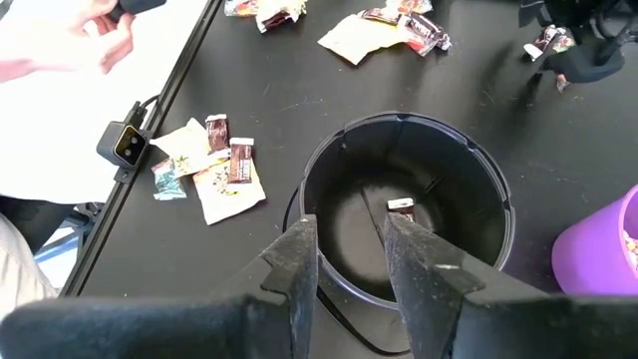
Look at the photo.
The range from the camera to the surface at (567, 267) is 35.0 cm.
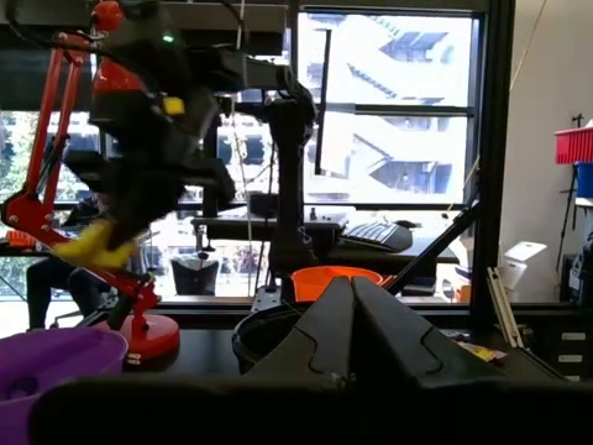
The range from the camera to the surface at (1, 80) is 317.1 cm.
